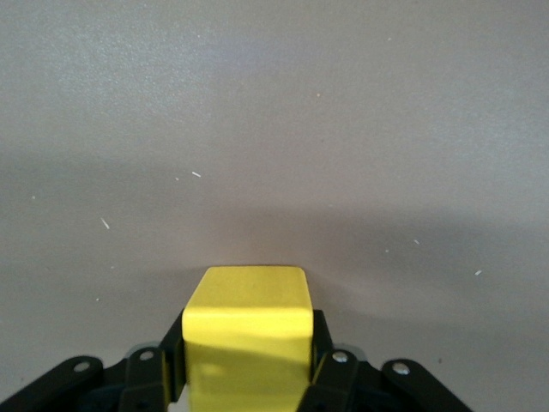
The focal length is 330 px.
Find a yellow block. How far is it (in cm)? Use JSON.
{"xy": [246, 313], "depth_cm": 12.5}
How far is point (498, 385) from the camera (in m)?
0.182
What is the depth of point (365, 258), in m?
0.171
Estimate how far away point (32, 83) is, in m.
0.159
